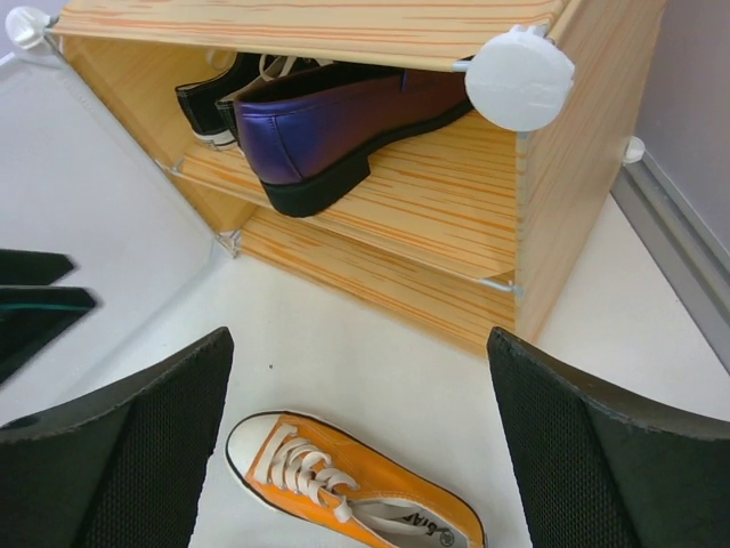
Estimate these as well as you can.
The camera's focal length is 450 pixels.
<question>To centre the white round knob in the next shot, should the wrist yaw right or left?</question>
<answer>Right.</answer>
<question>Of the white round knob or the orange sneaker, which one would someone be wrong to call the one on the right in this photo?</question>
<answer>The orange sneaker.</answer>
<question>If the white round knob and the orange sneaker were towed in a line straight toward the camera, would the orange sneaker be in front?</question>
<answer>No.</answer>
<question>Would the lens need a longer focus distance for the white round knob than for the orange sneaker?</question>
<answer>No.</answer>
